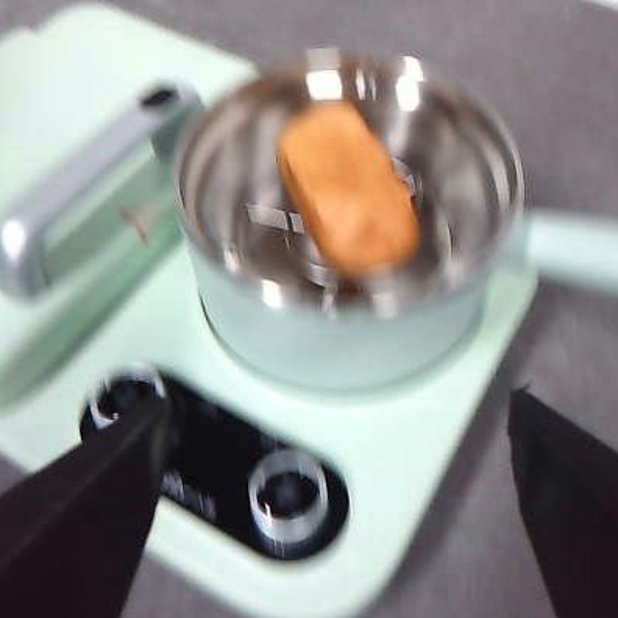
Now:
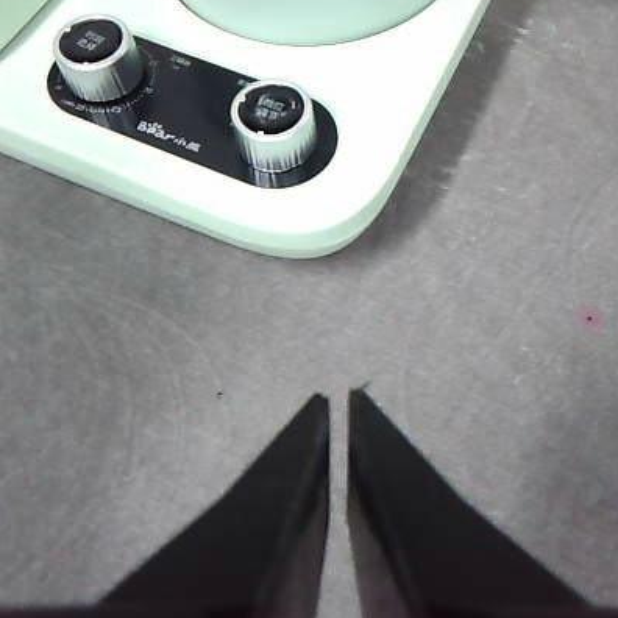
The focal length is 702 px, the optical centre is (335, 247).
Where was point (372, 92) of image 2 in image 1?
[384, 459]
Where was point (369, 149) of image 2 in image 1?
[377, 528]
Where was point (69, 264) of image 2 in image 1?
hidden
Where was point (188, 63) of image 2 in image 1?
[213, 408]
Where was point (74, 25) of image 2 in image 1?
[112, 376]
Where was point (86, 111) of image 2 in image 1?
hidden
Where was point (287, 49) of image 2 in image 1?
[309, 398]
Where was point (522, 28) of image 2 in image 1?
[532, 351]
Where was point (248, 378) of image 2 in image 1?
out of view
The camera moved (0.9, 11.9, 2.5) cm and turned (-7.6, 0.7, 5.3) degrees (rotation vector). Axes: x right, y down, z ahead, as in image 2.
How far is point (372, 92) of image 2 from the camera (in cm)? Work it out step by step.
Match in image 1: (384, 459)
Lens distortion: small
With the camera's turn undone = (384, 459) rotated by (7.6, -0.7, -5.3) degrees = (389, 356)
Parallax in y = 356 - 92 = 264 px
Pixels from centre = 356 - 247 = 109 px
Depth = (focal length * move down - pixels from centre * move ahead) / parallax = (702 * 11.9 - 109 * 2.5) / 264 = (8353.8 - 272.5) / 264 = 8081.3 / 264 = 30.6 cm
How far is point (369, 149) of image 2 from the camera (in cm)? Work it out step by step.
Match in image 1: (377, 528)
Lens distortion: small
With the camera's turn undone = (377, 528) rotated by (7.6, -0.7, -5.3) degrees = (387, 420)
Parallax in y = 420 - 149 = 271 px
Pixels from centre = 420 - 247 = 173 px
Depth = (focal length * move down - pixels from centre * move ahead) / parallax = (702 * 11.9 - 173 * 2.5) / 271 = (8353.8 - 432.5) / 271 = 7921.3 / 271 = 29.2 cm
